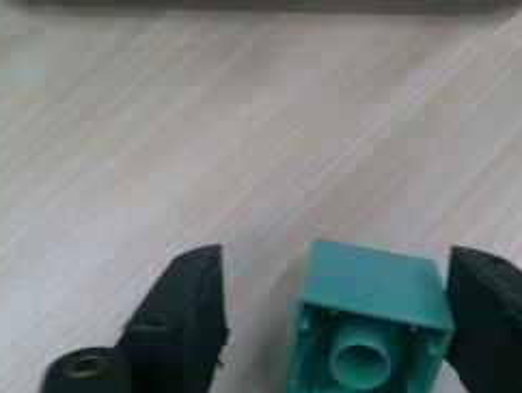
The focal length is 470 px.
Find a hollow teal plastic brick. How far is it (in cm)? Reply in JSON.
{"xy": [374, 333], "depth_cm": 8.5}
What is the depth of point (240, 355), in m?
0.12
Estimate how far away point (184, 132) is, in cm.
14.3
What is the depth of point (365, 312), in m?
0.08
